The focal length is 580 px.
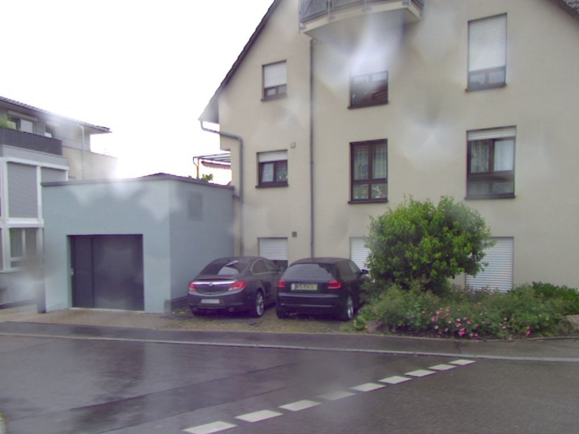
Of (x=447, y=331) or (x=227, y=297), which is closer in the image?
(x=447, y=331)

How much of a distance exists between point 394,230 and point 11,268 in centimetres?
1676

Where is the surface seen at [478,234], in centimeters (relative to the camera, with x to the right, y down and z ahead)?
(408, 40, 1373)

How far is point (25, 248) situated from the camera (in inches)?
941

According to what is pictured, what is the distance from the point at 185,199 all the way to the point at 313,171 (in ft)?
14.8

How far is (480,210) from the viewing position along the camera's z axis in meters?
14.3

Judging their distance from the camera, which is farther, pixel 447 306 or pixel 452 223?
pixel 452 223

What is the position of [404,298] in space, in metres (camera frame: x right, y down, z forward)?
(2.28, 1.62, 12.27)

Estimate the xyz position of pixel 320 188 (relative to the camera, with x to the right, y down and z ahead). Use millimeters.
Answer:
(910, -854, 18626)

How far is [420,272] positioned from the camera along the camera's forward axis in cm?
1386

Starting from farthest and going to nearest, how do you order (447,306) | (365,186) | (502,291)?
(365,186) > (502,291) > (447,306)

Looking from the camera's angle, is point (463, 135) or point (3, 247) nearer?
point (463, 135)

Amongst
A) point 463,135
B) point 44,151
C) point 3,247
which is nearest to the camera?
point 463,135

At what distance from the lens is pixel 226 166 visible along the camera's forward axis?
24.6 m

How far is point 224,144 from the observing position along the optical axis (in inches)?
799

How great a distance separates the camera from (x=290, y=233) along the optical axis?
1911 cm

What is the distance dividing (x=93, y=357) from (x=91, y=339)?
2327mm

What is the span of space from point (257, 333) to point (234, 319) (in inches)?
71.6

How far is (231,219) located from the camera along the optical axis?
64.7ft

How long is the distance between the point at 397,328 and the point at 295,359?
346 centimetres

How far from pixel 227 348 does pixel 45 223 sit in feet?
28.3

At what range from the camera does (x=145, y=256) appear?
50.3 ft

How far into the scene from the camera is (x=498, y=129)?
16.4 meters
